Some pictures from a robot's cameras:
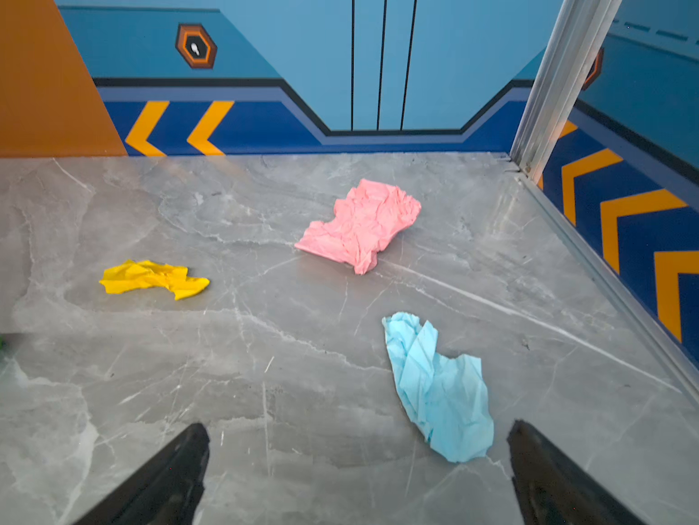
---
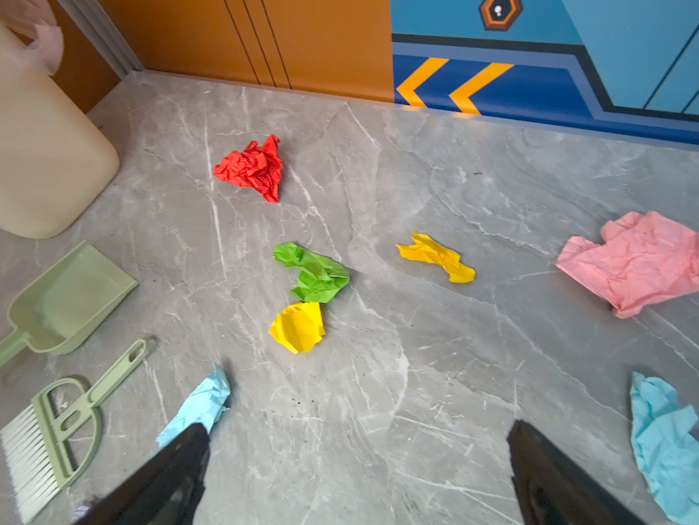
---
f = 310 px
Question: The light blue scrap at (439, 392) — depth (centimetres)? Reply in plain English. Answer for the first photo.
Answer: 19 centimetres, roughly.

